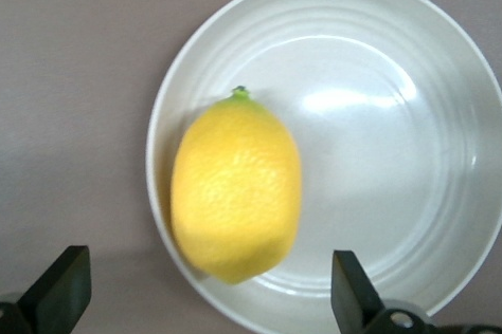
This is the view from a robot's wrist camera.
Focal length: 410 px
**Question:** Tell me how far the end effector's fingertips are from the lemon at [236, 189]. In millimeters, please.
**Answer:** Close to 33 millimeters.

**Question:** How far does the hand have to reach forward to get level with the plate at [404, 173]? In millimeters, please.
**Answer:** Something like 75 millimeters.

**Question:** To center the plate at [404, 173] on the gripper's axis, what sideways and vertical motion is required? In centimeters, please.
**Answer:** In the gripper's own frame, pointing the fingers straight at the plate at [404, 173] calls for a shift of 10.7 centimeters right and 2.1 centimeters up.

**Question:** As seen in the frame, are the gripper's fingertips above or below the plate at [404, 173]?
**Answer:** In the frame, the gripper's fingertips are below the plate at [404, 173].

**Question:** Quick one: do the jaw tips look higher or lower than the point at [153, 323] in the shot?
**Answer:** The jaw tips are higher in the shot.

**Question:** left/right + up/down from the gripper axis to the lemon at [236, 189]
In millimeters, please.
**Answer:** The gripper should go 10 millimeters right and 29 millimeters up.

